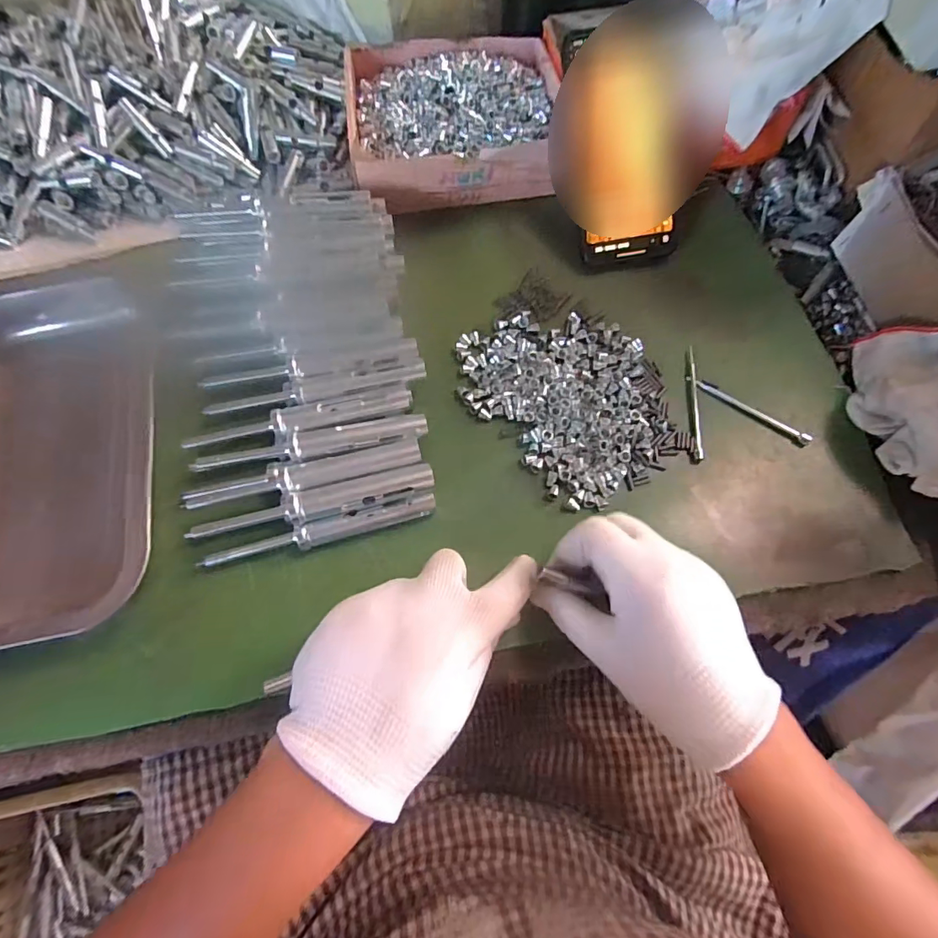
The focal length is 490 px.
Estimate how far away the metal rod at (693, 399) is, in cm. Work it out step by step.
Edge pixels: (690, 348), (697, 464)
True size across the line of sight ≈ 8.2 cm
Apparent size = √((697 - 690)² + (464 - 348)²) = 116 px
Depth = focal length × true size / apparent size = 490 × 8.2 / 116 = 34.6 cm
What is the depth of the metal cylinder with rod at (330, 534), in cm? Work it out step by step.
Edge pixels: (201, 568), (434, 501)
True size across the line of sight ≈ 15.1 cm
Apparent size = √((434 - 201)² + (568 - 501)²) = 242 px
Depth = focal length × true size / apparent size = 490 × 15.1 / 242 = 30.6 cm
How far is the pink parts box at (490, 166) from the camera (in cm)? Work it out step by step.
Edge pixels: (344, 90), (557, 90)
True size across the line of sight ≈ 18.0 cm
Apparent size = 557 - 344 = 213 px
Depth = focal length × true size / apparent size = 490 × 18.0 / 213 = 41.4 cm
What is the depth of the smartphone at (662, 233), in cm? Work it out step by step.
Edge pixels: (587, 32), (609, 265)
True size across the line of sight ≈ 17.5 cm
Apparent size = √((609 - 587)² + (265 - 32)²) = 234 px
Depth = focal length × true size / apparent size = 490 × 17.5 / 234 = 36.6 cm
